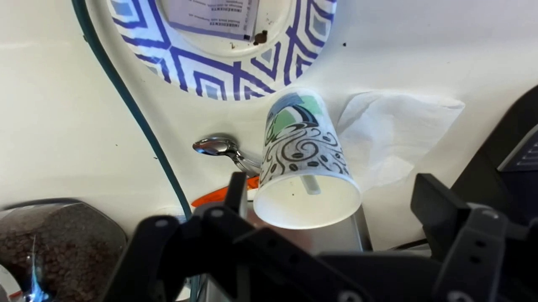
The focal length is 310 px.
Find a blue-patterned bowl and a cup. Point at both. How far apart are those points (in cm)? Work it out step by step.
Blue-patterned bowl: pixel (241, 74), depth ≈ 26.4 cm
Cup: pixel (307, 197), depth ≈ 27.0 cm
Offset in the image plane ≈ 12.1 cm
Depth offset = 27.0 - 26.4 = 0.6 cm
Total distance = √(offset in the image plane² + depth offset²) = √(12.1² + 0.6²) = 12.1 cm
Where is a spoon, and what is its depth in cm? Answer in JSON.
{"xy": [217, 146], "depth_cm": 34.3}
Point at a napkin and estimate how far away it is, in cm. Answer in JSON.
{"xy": [393, 125], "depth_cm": 33.8}
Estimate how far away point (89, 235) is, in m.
0.44
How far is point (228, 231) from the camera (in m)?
0.10
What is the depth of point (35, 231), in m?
0.38
